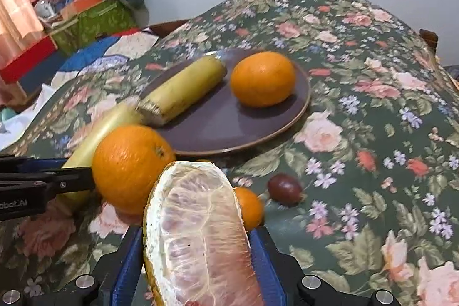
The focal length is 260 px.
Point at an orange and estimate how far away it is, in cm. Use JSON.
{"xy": [132, 156], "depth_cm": 16.4}
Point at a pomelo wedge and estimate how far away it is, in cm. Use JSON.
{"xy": [202, 278], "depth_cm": 9.4}
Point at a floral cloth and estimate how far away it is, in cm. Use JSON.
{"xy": [405, 209], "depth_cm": 14.7}
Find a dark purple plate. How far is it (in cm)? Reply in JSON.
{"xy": [218, 126], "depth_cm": 24.6}
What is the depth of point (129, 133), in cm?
17.4
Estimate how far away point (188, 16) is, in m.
1.46
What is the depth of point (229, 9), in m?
0.53
